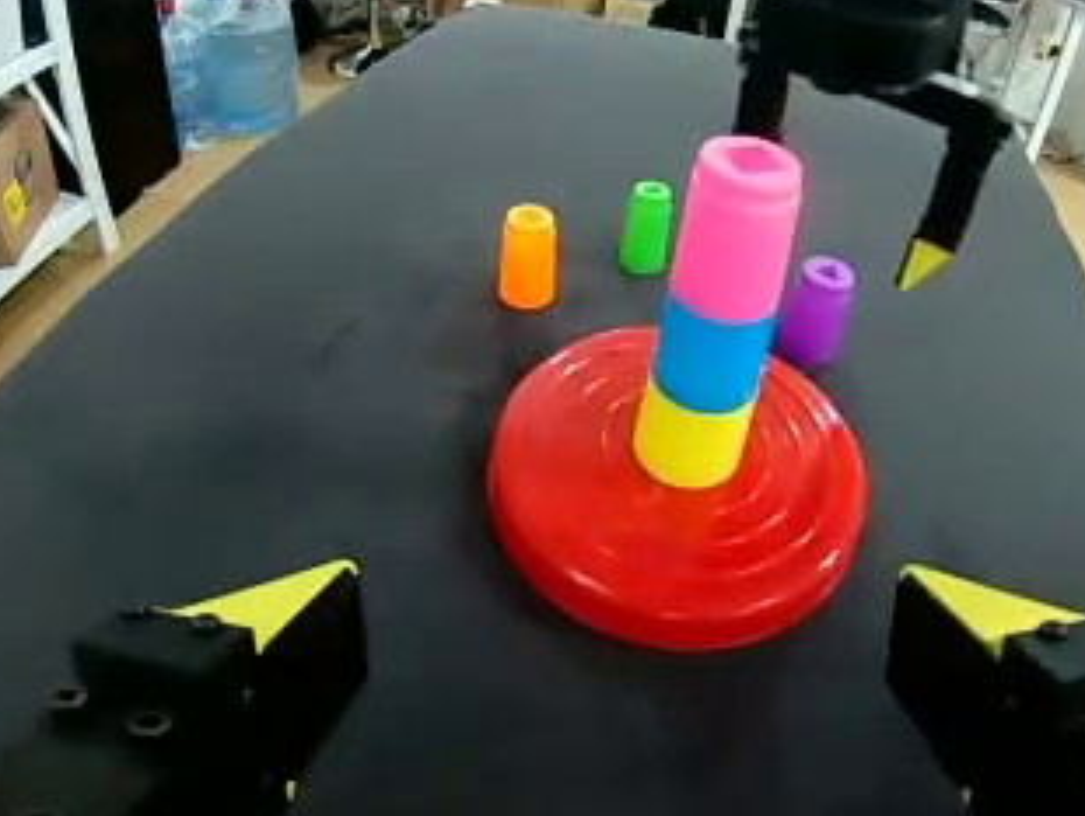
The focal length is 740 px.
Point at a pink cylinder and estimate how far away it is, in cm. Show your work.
Location: (743, 201)
Opposite edges: (720, 321), (756, 139)
Span in pixels = √((756 − 720)² + (321 − 139)²) = 186 px
Real span ≈ 6.3 cm
Depth = focal length × real span / span in pixels = 740 × 6.3 / 186 = 25.1 cm
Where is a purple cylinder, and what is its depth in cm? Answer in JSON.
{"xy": [813, 323], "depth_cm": 39.6}
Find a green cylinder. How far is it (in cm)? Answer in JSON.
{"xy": [649, 201], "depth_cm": 43.9}
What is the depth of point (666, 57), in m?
0.810
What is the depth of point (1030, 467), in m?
0.364
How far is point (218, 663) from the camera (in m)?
0.065
